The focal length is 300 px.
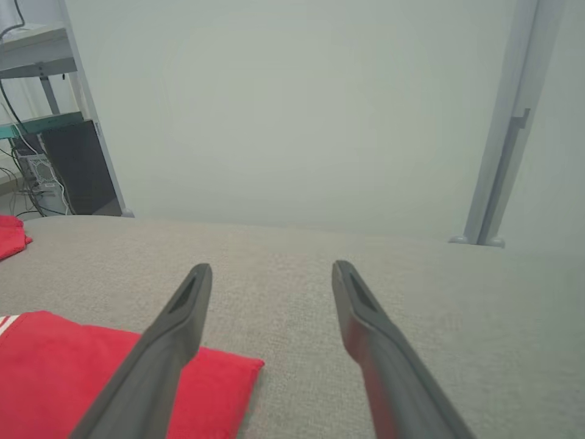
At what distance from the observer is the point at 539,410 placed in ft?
0.65

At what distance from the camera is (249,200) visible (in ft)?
2.67

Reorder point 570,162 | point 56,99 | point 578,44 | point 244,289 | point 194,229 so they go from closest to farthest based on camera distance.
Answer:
1. point 244,289
2. point 194,229
3. point 578,44
4. point 570,162
5. point 56,99

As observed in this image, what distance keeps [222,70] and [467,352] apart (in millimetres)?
698

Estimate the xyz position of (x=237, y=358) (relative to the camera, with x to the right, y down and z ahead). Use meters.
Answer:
(-0.041, 0.103, 0.213)

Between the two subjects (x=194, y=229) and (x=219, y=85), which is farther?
(x=219, y=85)

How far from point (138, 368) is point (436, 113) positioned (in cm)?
68.6

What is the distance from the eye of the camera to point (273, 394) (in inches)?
7.92

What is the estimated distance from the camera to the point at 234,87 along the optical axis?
2.302ft

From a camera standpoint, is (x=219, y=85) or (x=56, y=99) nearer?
(x=219, y=85)

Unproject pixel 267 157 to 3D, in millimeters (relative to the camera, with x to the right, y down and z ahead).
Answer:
(-64, -151, 751)

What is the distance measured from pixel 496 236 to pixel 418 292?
1.640 feet

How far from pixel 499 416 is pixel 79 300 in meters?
0.38

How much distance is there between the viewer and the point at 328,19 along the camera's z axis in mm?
606

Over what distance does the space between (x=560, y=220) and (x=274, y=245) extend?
62.2cm

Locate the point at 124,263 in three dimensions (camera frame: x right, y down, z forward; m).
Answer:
(-0.217, 0.057, 0.367)

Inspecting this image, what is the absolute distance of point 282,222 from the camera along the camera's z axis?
2.658ft

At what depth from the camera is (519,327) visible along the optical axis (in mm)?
267

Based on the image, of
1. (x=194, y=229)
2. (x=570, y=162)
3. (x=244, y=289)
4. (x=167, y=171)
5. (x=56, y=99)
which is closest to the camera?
(x=244, y=289)

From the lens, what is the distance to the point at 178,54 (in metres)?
0.70

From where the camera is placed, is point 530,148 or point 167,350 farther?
point 530,148

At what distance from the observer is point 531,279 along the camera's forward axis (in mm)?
336

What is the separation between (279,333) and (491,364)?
165 millimetres
